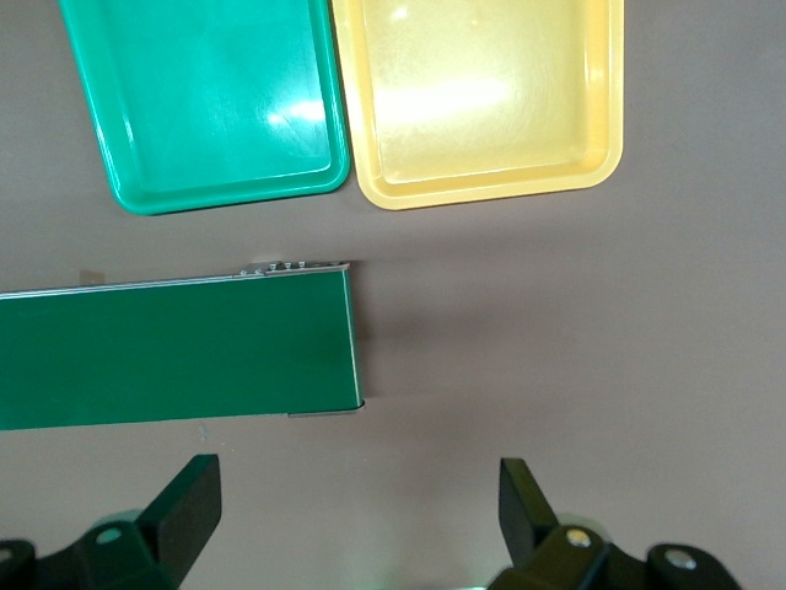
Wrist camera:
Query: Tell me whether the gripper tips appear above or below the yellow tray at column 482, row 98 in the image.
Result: Below
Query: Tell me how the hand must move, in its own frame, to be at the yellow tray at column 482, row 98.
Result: Right 10.1 cm, up 22.3 cm, forward 34.6 cm
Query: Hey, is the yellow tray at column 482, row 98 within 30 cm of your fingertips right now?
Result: Nope
